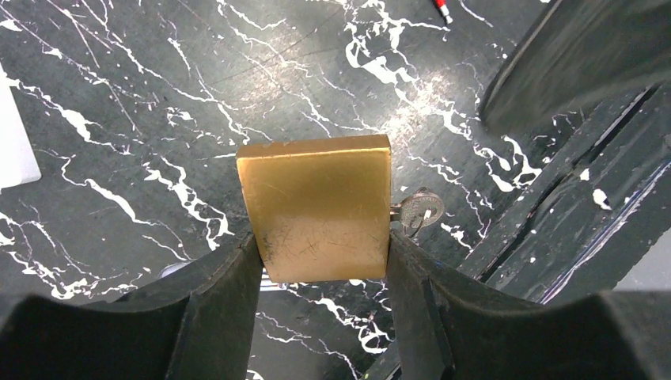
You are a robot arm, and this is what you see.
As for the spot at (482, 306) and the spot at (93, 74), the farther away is the spot at (93, 74).
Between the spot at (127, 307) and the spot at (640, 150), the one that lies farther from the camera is the spot at (640, 150).
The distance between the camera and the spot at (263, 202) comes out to 12 centimeters.
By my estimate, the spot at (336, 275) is 14 centimeters from the camera.
